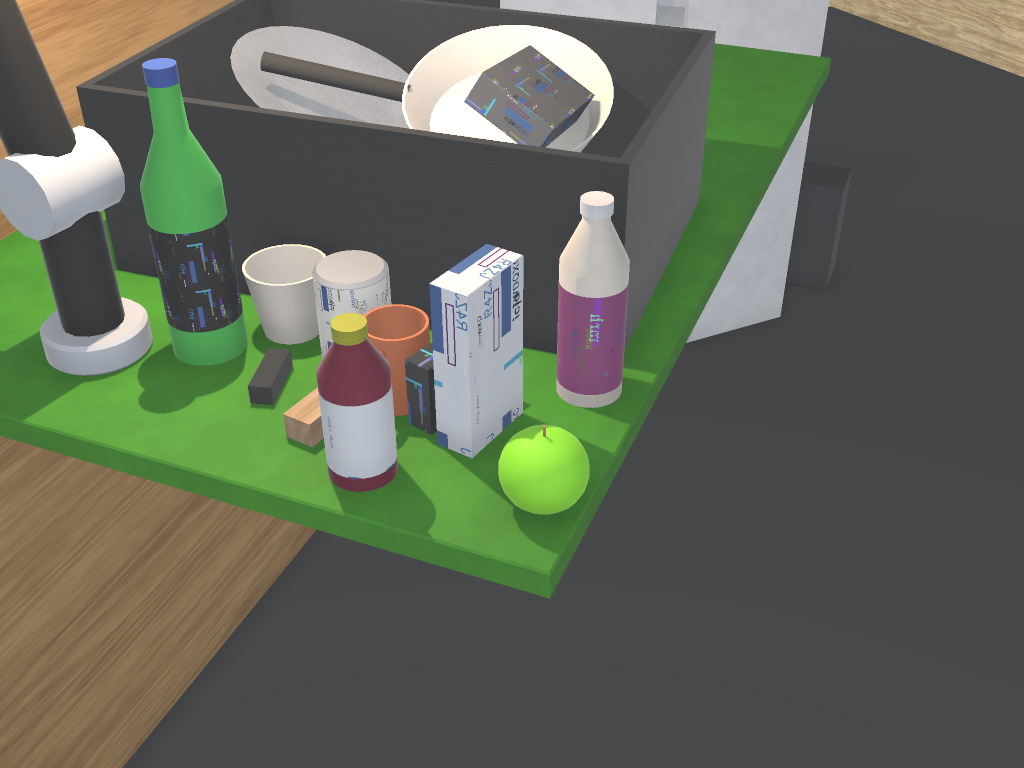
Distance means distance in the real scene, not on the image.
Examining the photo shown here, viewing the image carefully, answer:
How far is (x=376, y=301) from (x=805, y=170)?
7.312 feet

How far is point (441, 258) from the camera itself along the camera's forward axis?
3.827 feet

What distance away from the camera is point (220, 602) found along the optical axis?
2.065 meters

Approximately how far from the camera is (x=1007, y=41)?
4519 millimetres

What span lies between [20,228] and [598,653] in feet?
4.414

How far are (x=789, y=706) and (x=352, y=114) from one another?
49.84 inches

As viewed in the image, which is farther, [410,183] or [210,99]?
[210,99]

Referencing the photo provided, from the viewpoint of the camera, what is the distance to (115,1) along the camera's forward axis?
4.870ft

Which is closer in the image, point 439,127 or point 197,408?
point 197,408

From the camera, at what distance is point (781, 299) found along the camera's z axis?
3.003 metres

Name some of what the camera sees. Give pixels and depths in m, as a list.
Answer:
- box (529, 98): 1.189 m
- bottle (189, 230): 1.081 m

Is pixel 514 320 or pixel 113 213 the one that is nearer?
pixel 514 320

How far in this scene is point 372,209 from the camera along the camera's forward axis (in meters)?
1.162

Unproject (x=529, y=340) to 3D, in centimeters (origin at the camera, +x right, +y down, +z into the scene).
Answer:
(1.8, -4.5, 118.6)

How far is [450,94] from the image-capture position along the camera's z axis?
4.459 feet

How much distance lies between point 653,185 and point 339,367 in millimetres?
409

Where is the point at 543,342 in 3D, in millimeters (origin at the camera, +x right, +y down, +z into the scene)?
(33, -43, 1181)

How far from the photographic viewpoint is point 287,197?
3.905 ft
